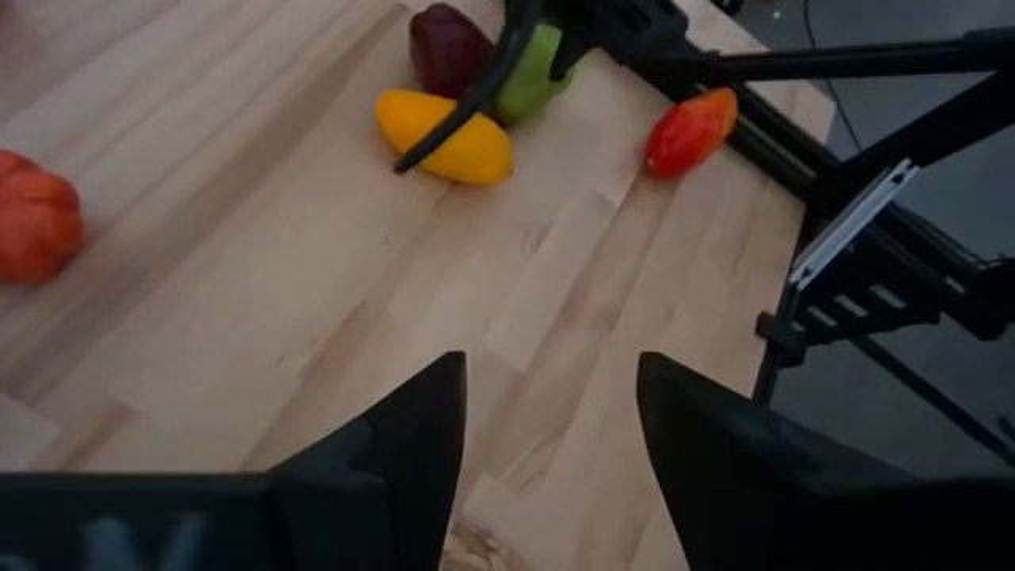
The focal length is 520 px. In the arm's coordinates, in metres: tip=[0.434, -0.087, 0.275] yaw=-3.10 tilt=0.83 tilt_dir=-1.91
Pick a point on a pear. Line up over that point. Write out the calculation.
Pear: at (530, 89)
Where the gripper would land: (374, 469)
Error right in the image: about 0.091 m
Error up in the image: about 0.306 m
Image right, in the arm's axes = (cos(yaw), sin(yaw)) = (cos(-3.10), sin(-3.10)) = (-0.999, -0.042)
Image up, in the arm's axes = (-sin(yaw), cos(yaw)) = (0.042, -0.999)
Move = error right * image right + error up * image up = 0.091 * (-0.999, -0.042) + 0.306 * (0.042, -0.999) = (-0.078, -0.310) m
New position = tip + move = (0.434, -0.087) + (-0.078, -0.310) = (0.356, -0.397) m
Distance to move = sqrt((-0.078)^2 + (-0.310)^2) = 0.320 m
Lined up before the move (within 0.02 m)? 0.320 >= 0.02, so no
